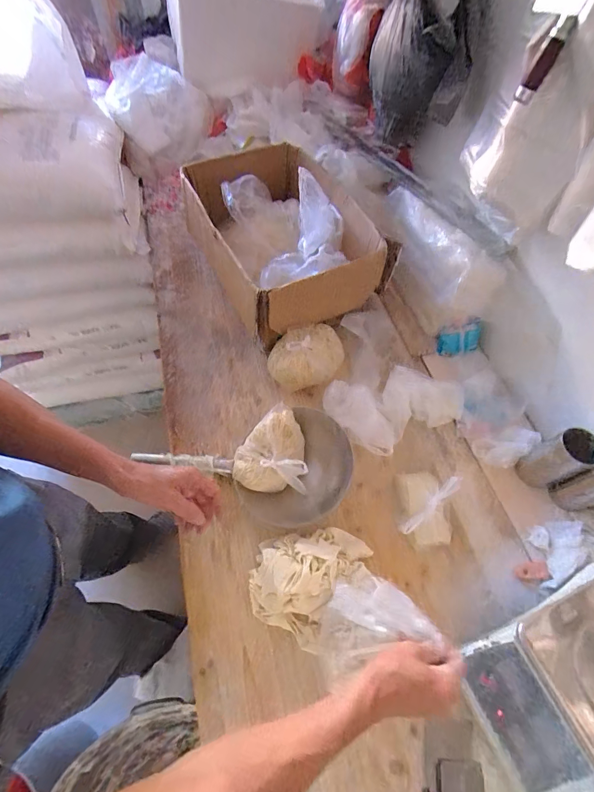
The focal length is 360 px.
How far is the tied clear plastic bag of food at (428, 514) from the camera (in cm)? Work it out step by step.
Edge pixels: (426, 472), (426, 547)
Actual size ≈ 14.7 cm
Apparent size = 547 − 472 = 75 px
Distance from the camera = focal length × actual size / apparent size = 360 × 14.7 / 75 = 70.6 cm
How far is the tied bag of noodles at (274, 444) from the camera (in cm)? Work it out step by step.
Edge pixels: (277, 405), (277, 493)
Actual size ≈ 17.3 cm
Apparent size = 493 − 405 = 88 px
Distance from the camera = focal length × actual size / apparent size = 360 × 17.3 / 88 = 70.8 cm
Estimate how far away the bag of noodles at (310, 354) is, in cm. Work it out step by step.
Edge pixels: (267, 358), (344, 358)
Actual size ≈ 18.1 cm
Apparent size = 344 − 267 = 77 px
Distance from the camera = focal length × actual size / apparent size = 360 × 18.1 / 77 = 84.6 cm
